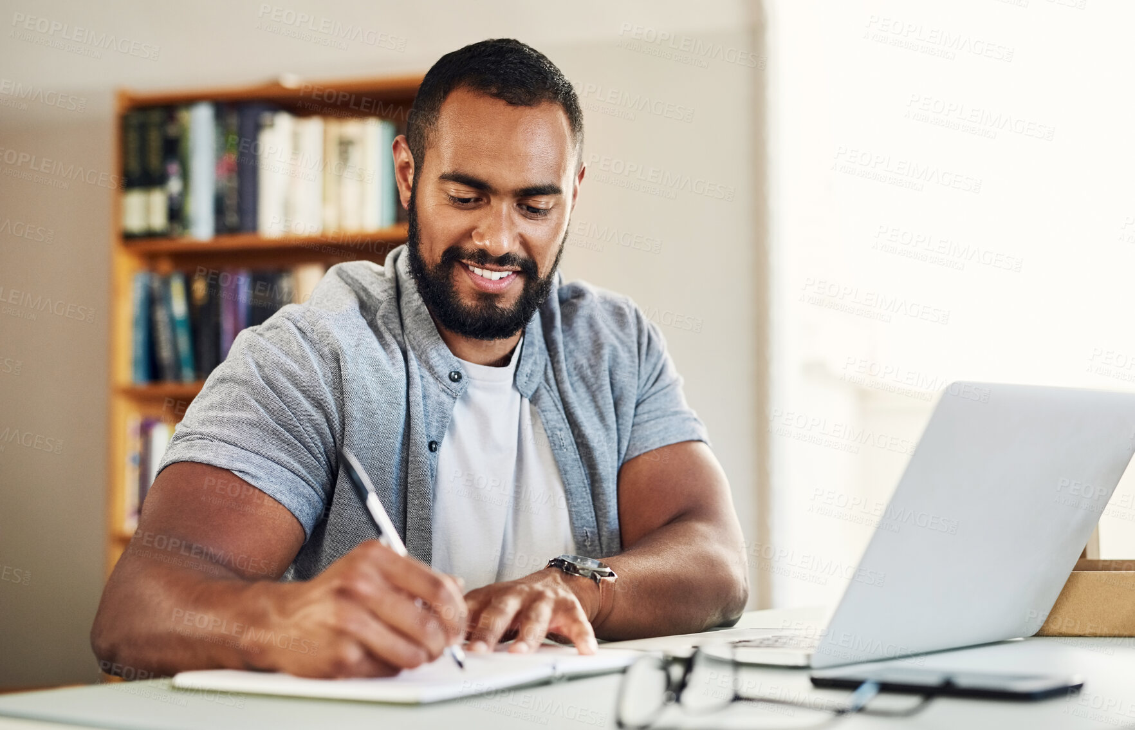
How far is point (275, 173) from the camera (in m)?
2.539
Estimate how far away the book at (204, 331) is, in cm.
257.0
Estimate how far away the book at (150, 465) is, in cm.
256.4
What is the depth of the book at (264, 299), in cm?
256.6
